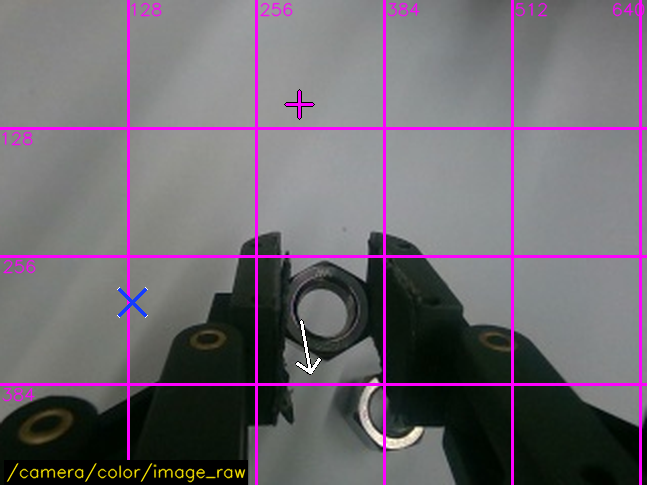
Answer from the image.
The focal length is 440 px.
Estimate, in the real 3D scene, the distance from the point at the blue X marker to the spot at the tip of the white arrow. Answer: 6.1 centimeters
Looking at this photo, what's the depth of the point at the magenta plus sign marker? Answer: 17.5 centimeters
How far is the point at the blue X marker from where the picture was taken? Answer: 13.5 centimeters
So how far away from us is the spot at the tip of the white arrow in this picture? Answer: 13.9 centimeters
